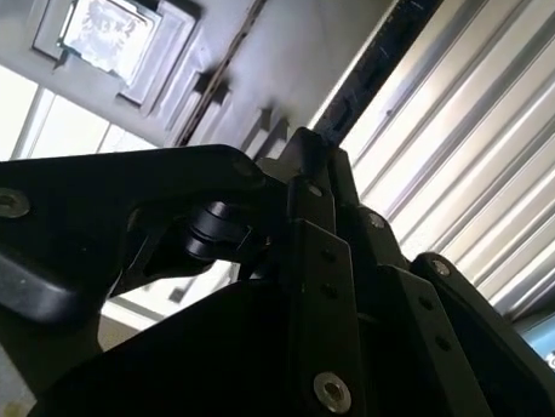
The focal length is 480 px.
How much further from the camera does the point at (421, 95) appear to be than the point at (324, 152)? A rough figure will do.
Answer: 10cm
Which is at a greater distance from the camera, the point at (72, 101) or the point at (507, 330)?
Answer: The point at (72, 101)
Find the distance between the point at (70, 281) and the camera. A rough figure will do.
Answer: 7cm
The point at (324, 152) is how far from the point at (507, 330)? A rough figure will do.
Answer: 7cm
